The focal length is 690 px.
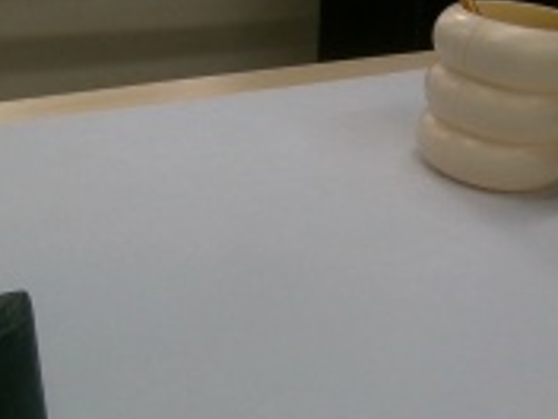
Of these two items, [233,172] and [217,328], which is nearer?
[217,328]

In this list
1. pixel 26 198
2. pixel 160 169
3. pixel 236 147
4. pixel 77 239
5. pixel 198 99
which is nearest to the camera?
pixel 77 239

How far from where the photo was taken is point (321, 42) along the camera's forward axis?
1569mm

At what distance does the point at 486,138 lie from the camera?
0.412 m

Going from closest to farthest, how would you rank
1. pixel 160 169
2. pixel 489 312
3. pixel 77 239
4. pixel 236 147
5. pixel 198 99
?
pixel 489 312 < pixel 77 239 < pixel 160 169 < pixel 236 147 < pixel 198 99

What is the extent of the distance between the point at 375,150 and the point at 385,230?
11.1 centimetres

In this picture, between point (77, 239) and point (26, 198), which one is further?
point (26, 198)

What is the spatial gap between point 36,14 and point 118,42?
0.198 m

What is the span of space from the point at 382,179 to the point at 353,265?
10.6 cm

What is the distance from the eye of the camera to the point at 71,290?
0.298 m

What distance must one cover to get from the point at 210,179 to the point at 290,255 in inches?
3.58

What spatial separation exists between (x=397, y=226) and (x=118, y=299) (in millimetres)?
159

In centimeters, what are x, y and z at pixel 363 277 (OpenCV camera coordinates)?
(4.0, 3.3, 32.7)

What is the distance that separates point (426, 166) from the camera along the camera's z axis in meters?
0.454

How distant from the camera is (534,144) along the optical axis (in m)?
0.407

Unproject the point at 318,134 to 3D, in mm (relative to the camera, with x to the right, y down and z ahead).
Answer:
(28, -51, 487)

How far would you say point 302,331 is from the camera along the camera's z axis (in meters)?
0.285

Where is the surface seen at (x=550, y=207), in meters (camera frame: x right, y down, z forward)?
(0.165, -0.001, 0.414)

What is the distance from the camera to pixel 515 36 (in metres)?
0.384

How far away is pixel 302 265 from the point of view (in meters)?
0.332

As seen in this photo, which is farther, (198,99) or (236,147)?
(198,99)

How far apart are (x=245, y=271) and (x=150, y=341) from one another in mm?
66

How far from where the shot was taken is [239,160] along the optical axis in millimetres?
436
